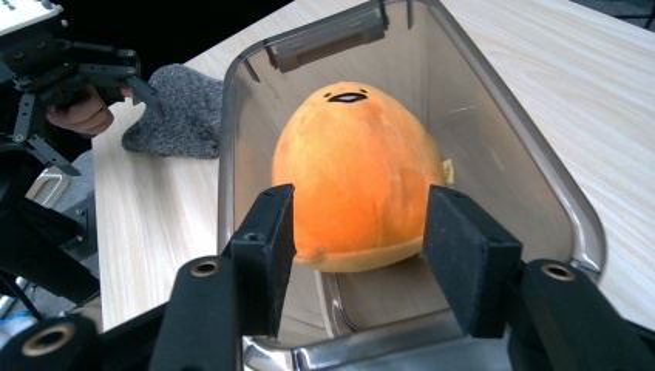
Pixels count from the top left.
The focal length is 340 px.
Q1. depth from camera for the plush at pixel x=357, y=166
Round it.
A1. It's 20 cm away.

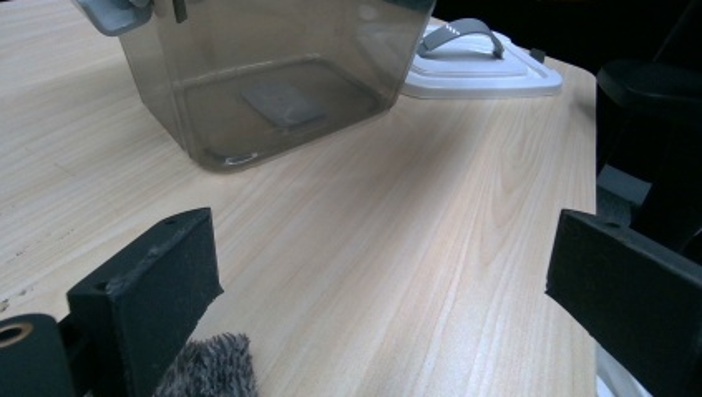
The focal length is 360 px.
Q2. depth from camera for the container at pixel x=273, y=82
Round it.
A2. It's 22 cm away.

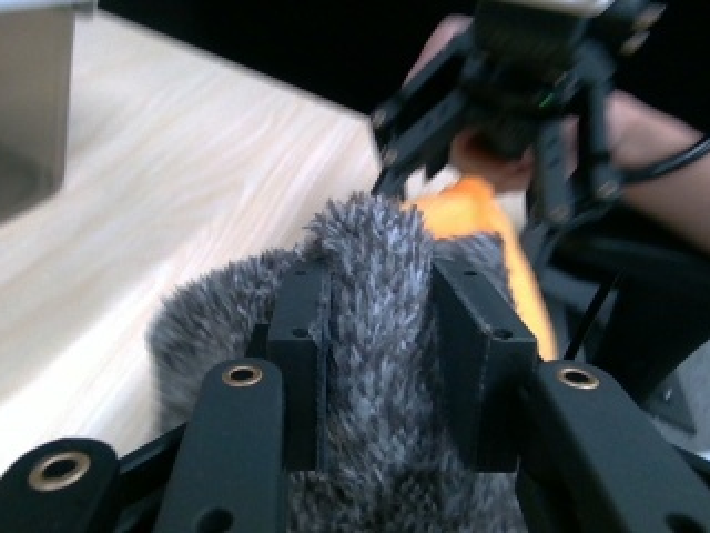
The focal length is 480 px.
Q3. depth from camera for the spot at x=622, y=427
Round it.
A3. It's 6 cm away.

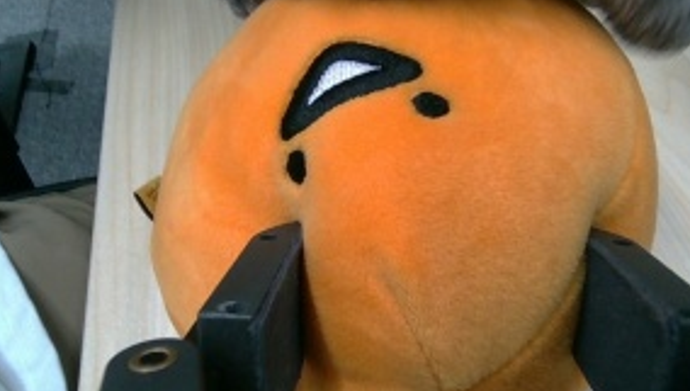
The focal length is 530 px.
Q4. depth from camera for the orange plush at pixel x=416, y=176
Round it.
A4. It's 8 cm away.

